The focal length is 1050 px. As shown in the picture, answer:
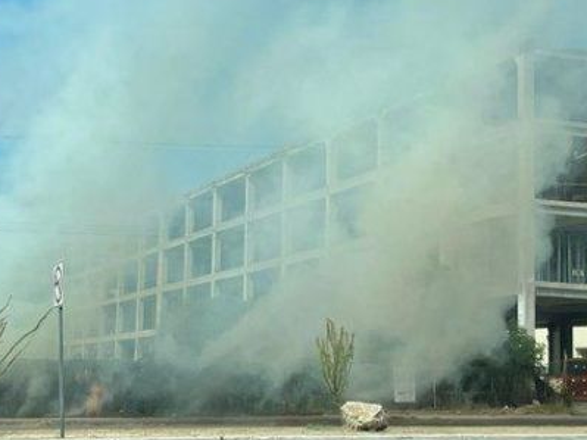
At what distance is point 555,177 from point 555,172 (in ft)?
1.58

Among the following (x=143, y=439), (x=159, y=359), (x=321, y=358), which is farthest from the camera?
(x=159, y=359)

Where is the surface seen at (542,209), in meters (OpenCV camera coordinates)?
(9.23, -0.38, 39.37)

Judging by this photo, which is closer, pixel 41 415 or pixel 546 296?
pixel 41 415

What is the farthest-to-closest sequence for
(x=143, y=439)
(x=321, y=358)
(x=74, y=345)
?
(x=74, y=345) → (x=321, y=358) → (x=143, y=439)

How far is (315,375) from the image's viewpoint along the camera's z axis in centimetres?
3043

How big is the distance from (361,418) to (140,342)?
20.3 m

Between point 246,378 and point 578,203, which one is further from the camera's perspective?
point 578,203

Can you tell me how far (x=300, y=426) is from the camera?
22.4 metres

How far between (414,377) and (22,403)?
12.0 metres

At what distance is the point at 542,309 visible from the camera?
49.0 metres

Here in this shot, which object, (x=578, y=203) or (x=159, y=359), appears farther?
(x=578, y=203)

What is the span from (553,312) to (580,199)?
7.82m

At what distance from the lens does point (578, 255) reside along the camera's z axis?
4505 centimetres

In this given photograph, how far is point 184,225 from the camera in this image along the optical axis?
4176 centimetres

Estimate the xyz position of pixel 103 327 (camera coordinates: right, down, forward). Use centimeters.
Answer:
(-719, 407, 3939)

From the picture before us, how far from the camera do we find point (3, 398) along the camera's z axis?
27663mm

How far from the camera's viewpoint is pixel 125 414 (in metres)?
27.9

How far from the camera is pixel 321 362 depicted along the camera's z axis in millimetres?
27424

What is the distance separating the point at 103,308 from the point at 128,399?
34.1 ft

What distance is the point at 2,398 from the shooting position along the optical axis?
27.7m

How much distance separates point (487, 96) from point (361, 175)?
6774 millimetres

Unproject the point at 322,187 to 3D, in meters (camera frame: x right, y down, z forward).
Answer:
(1.18, -1.30, 42.29)
